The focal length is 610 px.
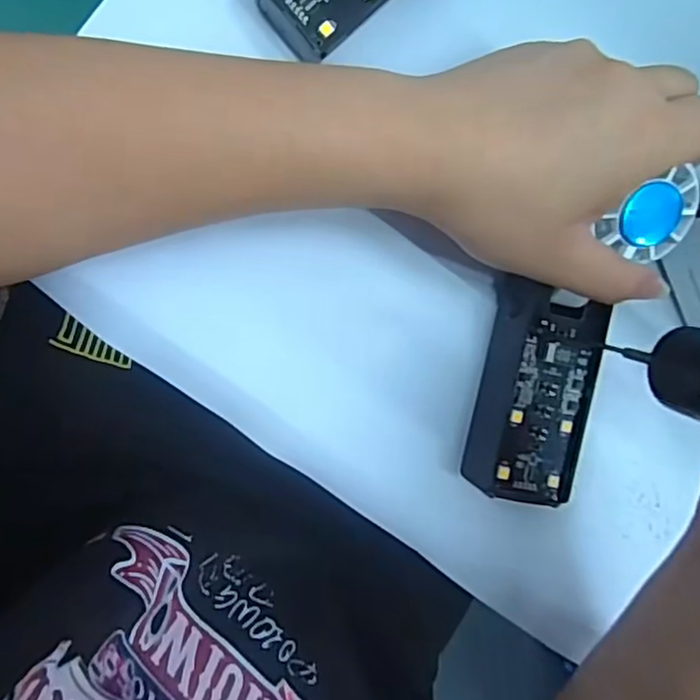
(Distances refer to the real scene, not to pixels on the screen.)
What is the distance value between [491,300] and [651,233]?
0.239ft

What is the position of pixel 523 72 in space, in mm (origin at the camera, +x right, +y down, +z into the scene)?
(68, -111, 238)

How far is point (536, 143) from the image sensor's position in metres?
0.224

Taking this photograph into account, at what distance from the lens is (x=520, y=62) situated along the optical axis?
0.244 metres

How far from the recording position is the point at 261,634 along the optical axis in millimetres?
345

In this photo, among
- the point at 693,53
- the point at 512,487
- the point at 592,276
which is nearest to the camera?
the point at 592,276

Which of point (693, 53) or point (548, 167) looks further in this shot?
point (693, 53)

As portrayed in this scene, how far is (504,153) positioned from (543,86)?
34 millimetres

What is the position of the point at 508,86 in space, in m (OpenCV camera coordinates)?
(0.061, -0.103, 0.233)

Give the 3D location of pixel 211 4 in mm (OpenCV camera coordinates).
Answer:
(-62, -157, 248)

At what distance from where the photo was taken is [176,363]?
287 mm

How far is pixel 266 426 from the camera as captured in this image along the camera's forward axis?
0.310 meters

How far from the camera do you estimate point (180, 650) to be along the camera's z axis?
30.2 centimetres

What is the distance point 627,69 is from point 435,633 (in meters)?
0.469

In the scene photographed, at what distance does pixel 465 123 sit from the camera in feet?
0.729

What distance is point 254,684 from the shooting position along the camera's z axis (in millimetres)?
325

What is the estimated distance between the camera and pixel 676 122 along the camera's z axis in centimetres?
24.0

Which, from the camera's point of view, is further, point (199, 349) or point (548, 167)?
point (199, 349)

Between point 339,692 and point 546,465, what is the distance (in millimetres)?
194

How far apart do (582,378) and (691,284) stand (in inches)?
2.91

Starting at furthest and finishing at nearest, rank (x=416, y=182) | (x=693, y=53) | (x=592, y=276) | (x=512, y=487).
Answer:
1. (x=693, y=53)
2. (x=512, y=487)
3. (x=592, y=276)
4. (x=416, y=182)

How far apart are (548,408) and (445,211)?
115 mm
